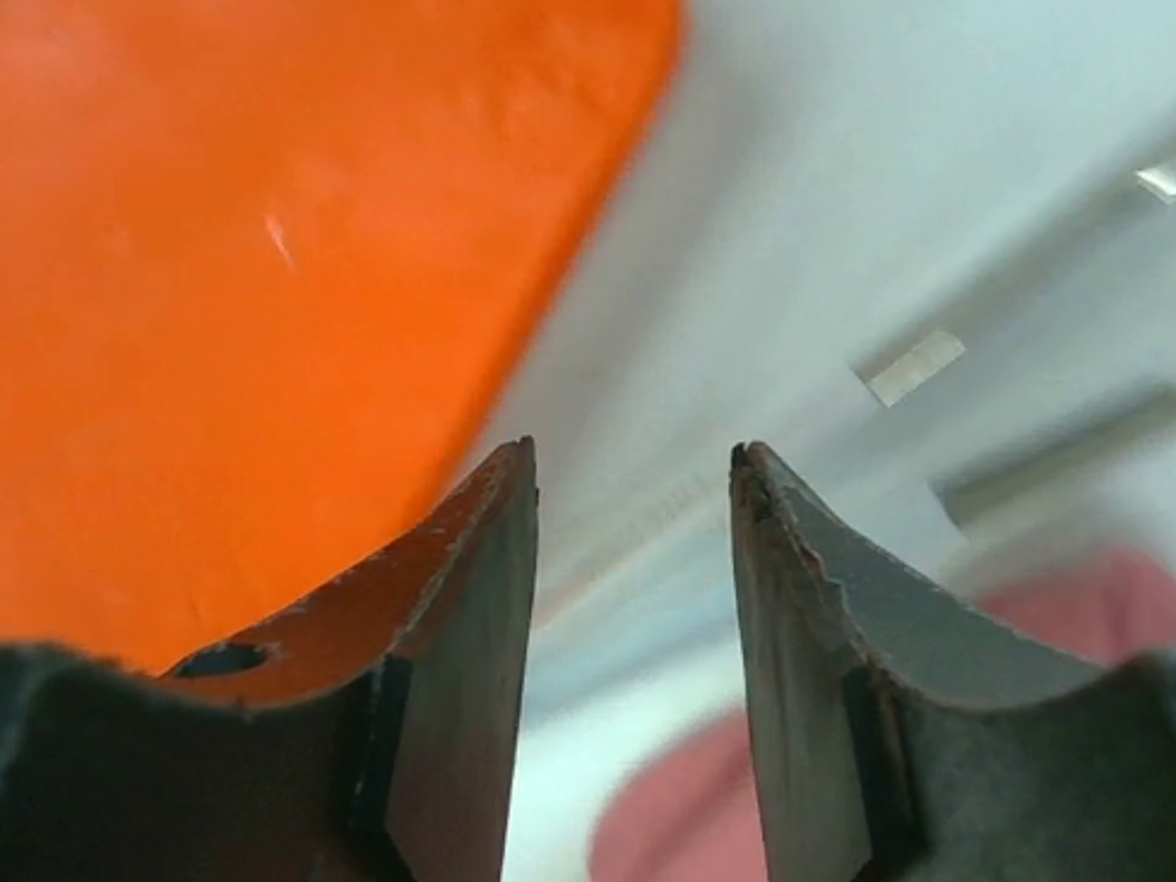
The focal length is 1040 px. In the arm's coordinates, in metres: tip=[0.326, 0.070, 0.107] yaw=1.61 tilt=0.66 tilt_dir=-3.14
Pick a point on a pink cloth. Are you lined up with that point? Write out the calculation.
Pink cloth: at (679, 868)
Where the gripper would land, going straight down: (623, 314)
Gap right in the picture ≈ 0.015 m
Gap up in the picture ≈ -0.138 m
Picture right, in the arm's axes = (cos(yaw), sin(yaw)) = (cos(1.61), sin(1.61)) = (-0.039, 0.999)
Picture up, in the arm's axes = (-sin(yaw), cos(yaw)) = (-0.999, -0.039)
Move = gap right · picture right + gap up · picture up = 0.015 · (-0.039, 0.999) + (-0.138) · (-0.999, -0.039) = (0.137, 0.020) m
Goal = tip + move = (0.326, 0.070) + (0.137, 0.020) = (0.463, 0.090) m
Length of the move = √(0.137² + 0.020²) = 0.138 m
Lined up (within 0.02 m)? 0.138 ≥ 0.02, so no
